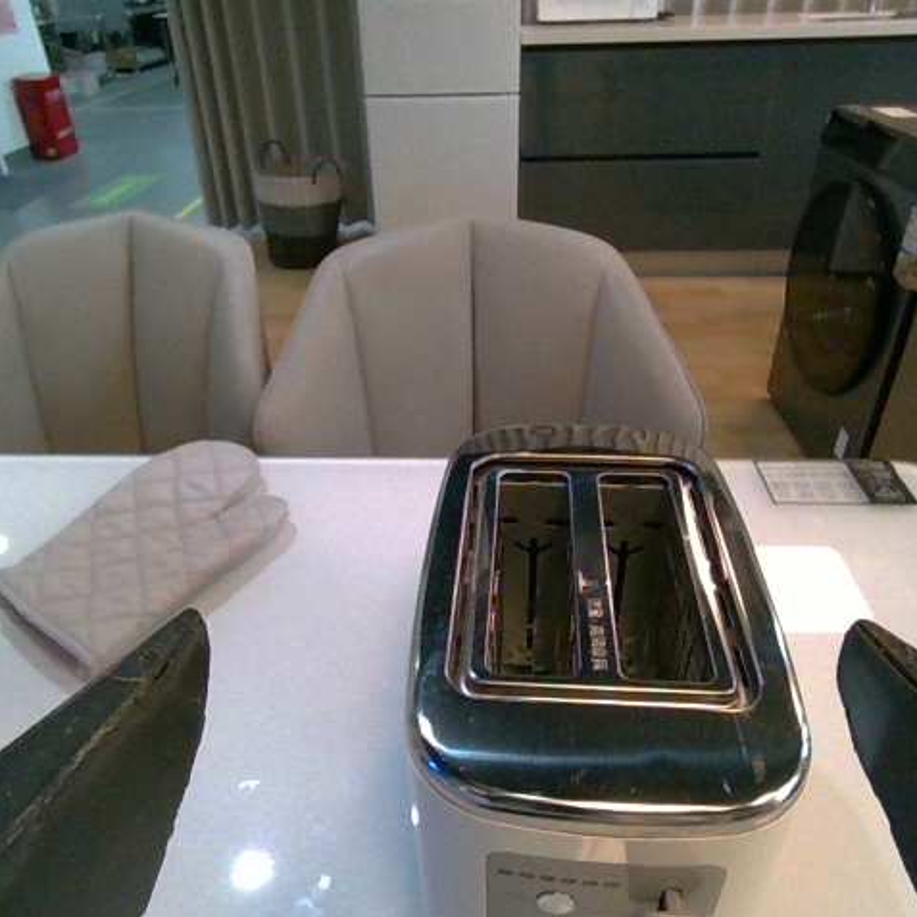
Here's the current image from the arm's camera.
<question>How far forward must the end effector still travel before its fingertips come level with the toaster at <614, 725>? No need to be exact.</question>
<answer>11 cm</answer>
<question>Give the two-axis move, ignoring depth, that centers the gripper on the toaster at <614, 725>. No need to be exact.</question>
<answer>5 cm to the right, then 15 cm down</answer>
